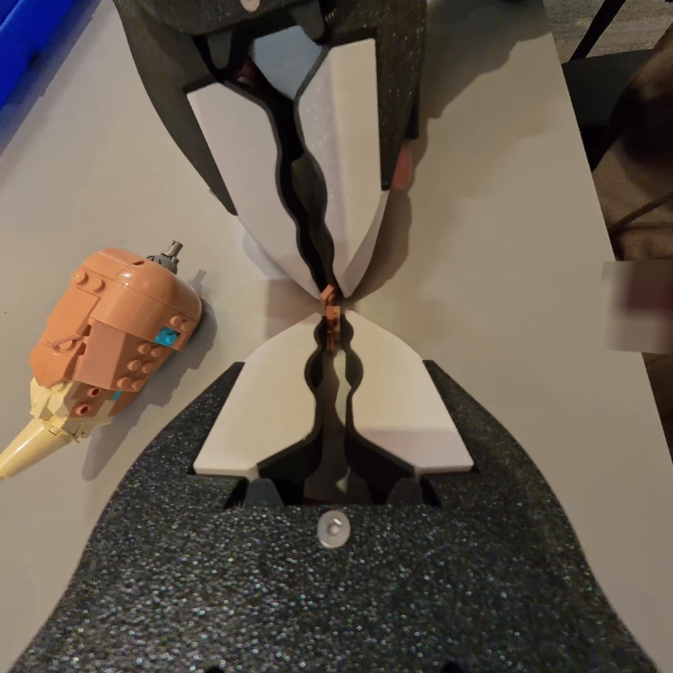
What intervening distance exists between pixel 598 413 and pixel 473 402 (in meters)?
0.102

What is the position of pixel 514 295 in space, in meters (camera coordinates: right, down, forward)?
(0.094, -0.022, 0.150)

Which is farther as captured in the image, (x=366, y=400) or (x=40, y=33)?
(x=40, y=33)

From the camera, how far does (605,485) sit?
126mm

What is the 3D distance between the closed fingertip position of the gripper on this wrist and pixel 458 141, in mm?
139

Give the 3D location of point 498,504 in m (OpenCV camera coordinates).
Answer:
(0.033, 0.034, 0.057)

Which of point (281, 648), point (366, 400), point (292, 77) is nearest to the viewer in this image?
point (281, 648)

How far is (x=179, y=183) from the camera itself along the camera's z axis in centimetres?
17.8

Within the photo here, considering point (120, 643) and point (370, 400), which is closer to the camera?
point (120, 643)

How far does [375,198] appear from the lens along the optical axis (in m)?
0.108

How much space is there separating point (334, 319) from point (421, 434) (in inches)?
2.97

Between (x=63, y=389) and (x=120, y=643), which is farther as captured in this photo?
(x=63, y=389)

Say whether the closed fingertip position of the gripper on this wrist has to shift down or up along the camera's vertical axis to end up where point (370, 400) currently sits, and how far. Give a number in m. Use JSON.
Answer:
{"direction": "down", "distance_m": 0.028}

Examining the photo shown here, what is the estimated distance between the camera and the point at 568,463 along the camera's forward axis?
12.9 centimetres

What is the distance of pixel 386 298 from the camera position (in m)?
0.153

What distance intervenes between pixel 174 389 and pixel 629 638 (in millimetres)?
166

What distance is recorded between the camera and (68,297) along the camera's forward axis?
0.109m

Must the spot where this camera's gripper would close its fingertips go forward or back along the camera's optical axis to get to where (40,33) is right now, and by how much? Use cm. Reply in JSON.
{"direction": "forward", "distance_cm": 6.0}

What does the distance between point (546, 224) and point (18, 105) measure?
36.1cm

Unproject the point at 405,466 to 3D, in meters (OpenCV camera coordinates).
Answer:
(0.016, 0.029, 0.064)

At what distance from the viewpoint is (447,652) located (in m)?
0.038

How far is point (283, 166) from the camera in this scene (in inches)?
4.31

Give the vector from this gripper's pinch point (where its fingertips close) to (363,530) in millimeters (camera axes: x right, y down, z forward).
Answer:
(6, 43, -95)

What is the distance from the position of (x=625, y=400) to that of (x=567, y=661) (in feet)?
0.477

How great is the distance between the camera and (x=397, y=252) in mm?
159

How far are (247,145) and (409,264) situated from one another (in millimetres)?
95

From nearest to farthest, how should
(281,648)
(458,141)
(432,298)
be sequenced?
(281,648) < (432,298) < (458,141)
